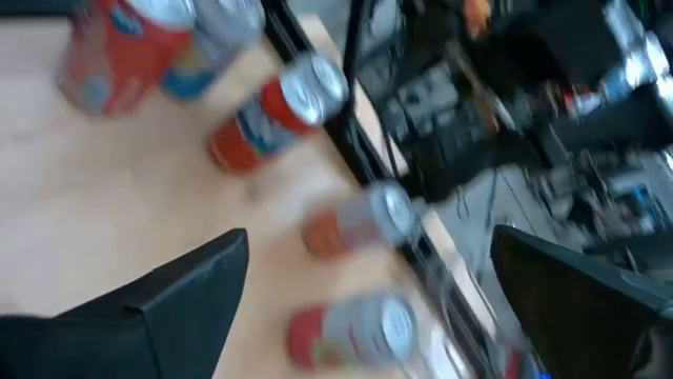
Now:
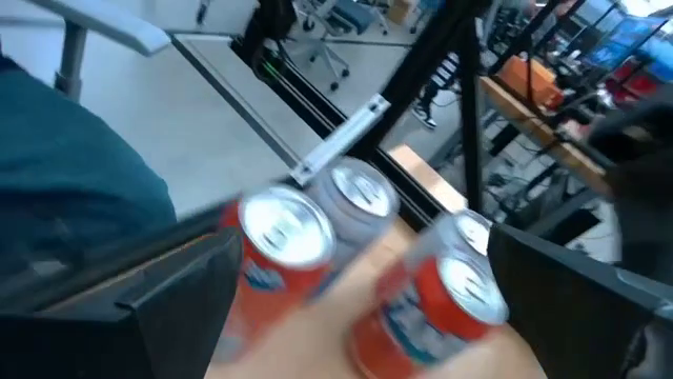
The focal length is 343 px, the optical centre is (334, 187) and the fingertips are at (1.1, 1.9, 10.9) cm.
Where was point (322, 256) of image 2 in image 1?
[179, 20]
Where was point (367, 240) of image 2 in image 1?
[235, 48]
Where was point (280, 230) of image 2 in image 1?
out of view
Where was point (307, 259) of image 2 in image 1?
[165, 17]
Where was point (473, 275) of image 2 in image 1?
[308, 91]
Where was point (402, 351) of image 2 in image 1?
[246, 141]
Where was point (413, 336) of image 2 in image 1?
[255, 126]
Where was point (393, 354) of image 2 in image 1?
[241, 144]
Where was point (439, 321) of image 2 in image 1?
[272, 114]
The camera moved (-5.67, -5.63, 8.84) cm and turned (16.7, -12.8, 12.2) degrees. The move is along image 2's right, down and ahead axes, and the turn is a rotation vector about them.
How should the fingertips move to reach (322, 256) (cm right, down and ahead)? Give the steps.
Same point in image 1: (179, 20)
Lens distortion: small
Corrected for the turn = (179, 20) rotated by (-16.7, 12.8, -12.2) degrees = (255, 161)
Shift in y = 161 - 256 = -95 px
Pixels from centre = 161 - 187 = -26 px
Depth = (focal length * move down - pixels from centre * move ahead) / shift = (343 * (-5.63) - (-26) * 8.84) / (-95) = (-1931.09 - (-229.84)) / (-95) = -1701.25 / (-95) = 17.9 cm
Right of the camera = (x - centre x) * depth / focal length = (322 - 334) * 17.9 / 343 = -0.6 cm
Down from the camera = (y - centre y) * depth / focal length = (256 - 187) * 17.9 / 343 = 3.6 cm
Offset = (right, down, depth) - fingertips = (-0.6, 3.6, 17.9) - (1.1, 1.9, 10.9) = (-1.7, 1.7, 7.0) cm
Is that point where the fingertips would close? no
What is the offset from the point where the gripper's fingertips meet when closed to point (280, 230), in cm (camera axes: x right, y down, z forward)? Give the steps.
Same point in image 1: out of view, so can't triangulate
Estimated depth: about 17.6 cm
Right of the camera = (x - centre x) * depth / focal length = (280 - 334) * 17.6 / 343 = -2.8 cm
Down from the camera = (y - centre y) * depth / focal length = (230 - 187) * 17.6 / 343 = 2.2 cm
Offset = (right, down, depth) - fingertips = (-2.8, 2.2, 17.6) - (1.1, 1.9, 10.9) = (-3.9, 0.3, 6.7) cm
Is that point where the fingertips would close? no
